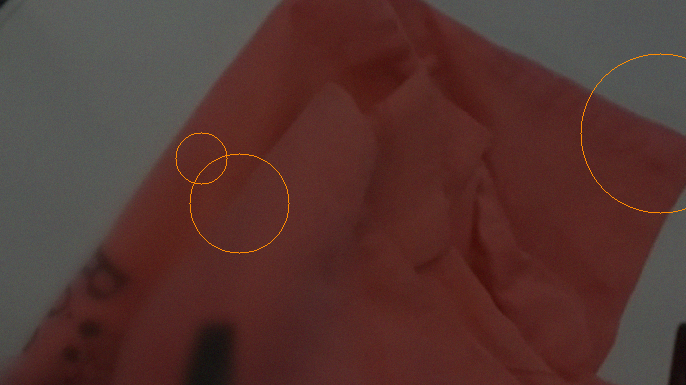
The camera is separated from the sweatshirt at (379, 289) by 25.5 cm.
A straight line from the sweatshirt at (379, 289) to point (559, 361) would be 7.7 cm long.
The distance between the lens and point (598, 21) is 31.2 cm.
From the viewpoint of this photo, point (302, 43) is 25.0 cm away.
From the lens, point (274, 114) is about 24.9 cm away.
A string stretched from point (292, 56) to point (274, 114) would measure 1.9 cm.
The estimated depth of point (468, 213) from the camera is 27.7 cm.
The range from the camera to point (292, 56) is 25.0 cm.
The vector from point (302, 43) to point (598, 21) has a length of 12.6 cm.
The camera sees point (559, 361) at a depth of 28.6 cm.
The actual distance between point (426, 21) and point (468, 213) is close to 6.5 cm.
